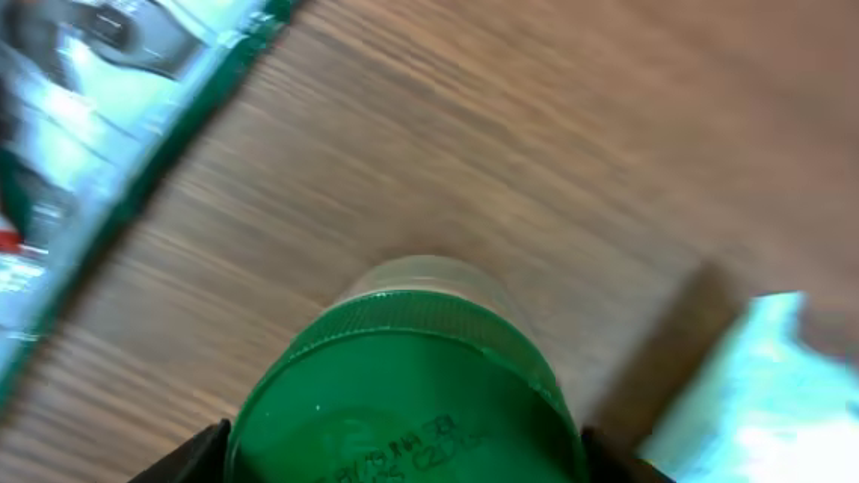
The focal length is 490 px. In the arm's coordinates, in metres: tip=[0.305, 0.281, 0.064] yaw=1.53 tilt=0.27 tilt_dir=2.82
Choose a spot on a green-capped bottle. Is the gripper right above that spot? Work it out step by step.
Green-capped bottle: at (408, 423)
Going straight down, the gripper lands at: (404, 450)
Error right in the image ≈ 0.001 m
Error up in the image ≈ 0.012 m
Image right, in the arm's axes = (cos(yaw), sin(yaw)) = (cos(1.53), sin(1.53)) = (0.041, 0.999)
Image up, in the arm's axes = (-sin(yaw), cos(yaw)) = (-0.999, 0.041)
Move = error right × image right + error up × image up = 0.001 × (0.041, 0.999) + 0.012 × (-0.999, 0.041) = (-0.012, 0.001) m
Target = tip + move = (0.305, 0.281) + (-0.012, 0.001) = (0.293, 0.282) m
Length of the move = √((-0.012)² + 0.001²) = 0.012 m
Lined up (within 0.02 m)? 0.012 < 0.02, so yes
